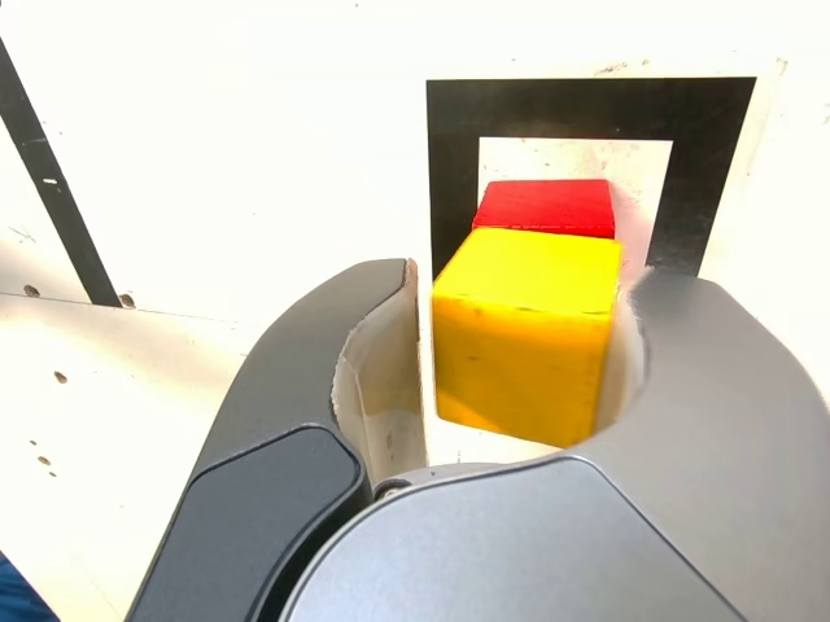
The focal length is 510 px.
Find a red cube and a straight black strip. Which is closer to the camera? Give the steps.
Red cube: pixel (545, 209), depth ≈ 15.4 cm
Straight black strip: pixel (44, 180), depth ≈ 23.3 cm
Compare the depths: 15.4 < 23.3
Closer: red cube
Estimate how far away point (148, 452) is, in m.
0.342
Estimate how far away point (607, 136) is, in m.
0.163
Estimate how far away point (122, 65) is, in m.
0.192
